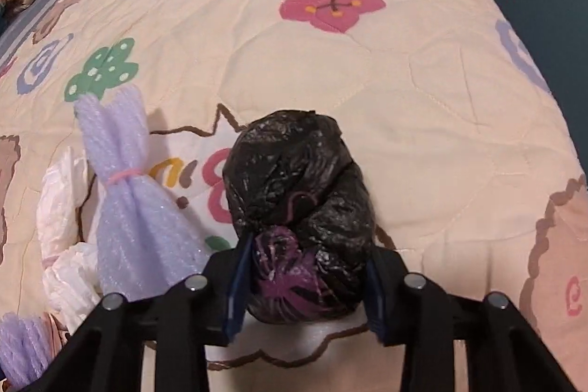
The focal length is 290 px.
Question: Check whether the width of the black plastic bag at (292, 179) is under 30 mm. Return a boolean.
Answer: False

